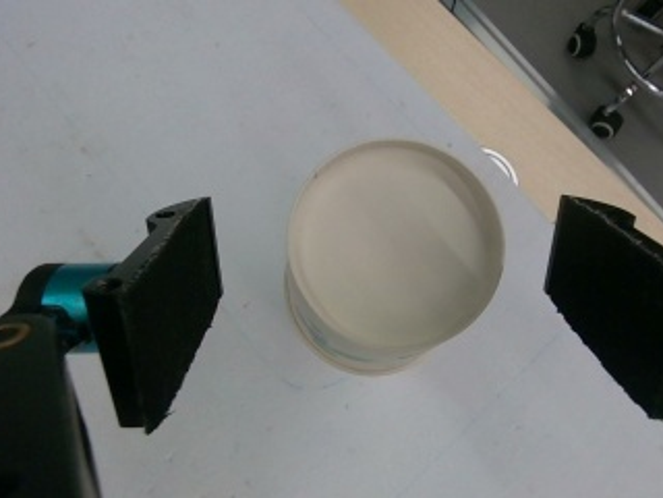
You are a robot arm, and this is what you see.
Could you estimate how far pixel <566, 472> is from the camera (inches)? Its depth is about 10.3 in.
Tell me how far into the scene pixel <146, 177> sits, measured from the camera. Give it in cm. Approximately 30.6 cm.
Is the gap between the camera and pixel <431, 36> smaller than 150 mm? No.
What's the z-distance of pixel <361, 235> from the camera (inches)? 4.3 in or so.
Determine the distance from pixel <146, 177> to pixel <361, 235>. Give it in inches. Best guess: 9.5 in.
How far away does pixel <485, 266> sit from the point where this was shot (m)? 0.108 m.
